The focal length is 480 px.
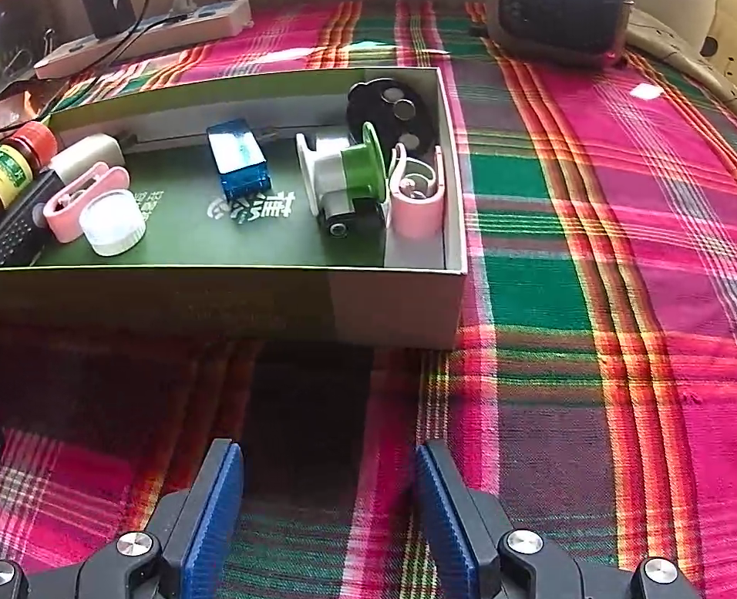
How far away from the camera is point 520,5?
0.303 metres

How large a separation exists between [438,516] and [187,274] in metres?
0.095

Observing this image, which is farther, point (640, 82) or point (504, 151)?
point (640, 82)

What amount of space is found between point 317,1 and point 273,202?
44.1 centimetres

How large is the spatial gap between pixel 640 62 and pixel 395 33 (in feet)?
0.768

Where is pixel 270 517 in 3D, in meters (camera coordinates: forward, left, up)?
(0.117, 0.026, -0.059)

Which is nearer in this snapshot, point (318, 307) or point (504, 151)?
point (318, 307)

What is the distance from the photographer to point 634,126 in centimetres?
26.1

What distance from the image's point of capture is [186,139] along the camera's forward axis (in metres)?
0.247

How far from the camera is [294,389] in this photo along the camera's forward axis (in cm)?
14.4

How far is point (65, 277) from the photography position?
0.447 feet

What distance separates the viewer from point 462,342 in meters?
0.153

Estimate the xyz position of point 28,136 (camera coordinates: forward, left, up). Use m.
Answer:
(0.191, 0.174, 0.090)

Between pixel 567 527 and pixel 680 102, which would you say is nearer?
pixel 567 527

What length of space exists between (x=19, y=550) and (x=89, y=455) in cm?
4.2

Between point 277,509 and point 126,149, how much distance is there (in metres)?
0.229

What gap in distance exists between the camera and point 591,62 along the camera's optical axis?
0.318 meters

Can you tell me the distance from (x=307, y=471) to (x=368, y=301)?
0.051 meters

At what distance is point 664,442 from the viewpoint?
12.5 centimetres

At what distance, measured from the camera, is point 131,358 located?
0.153 meters

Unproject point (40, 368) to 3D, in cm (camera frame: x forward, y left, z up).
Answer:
(15.1, 12.7, -2.5)

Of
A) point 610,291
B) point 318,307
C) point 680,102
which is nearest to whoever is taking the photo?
point 318,307

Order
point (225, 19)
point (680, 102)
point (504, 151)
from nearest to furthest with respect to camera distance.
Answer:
point (504, 151)
point (680, 102)
point (225, 19)
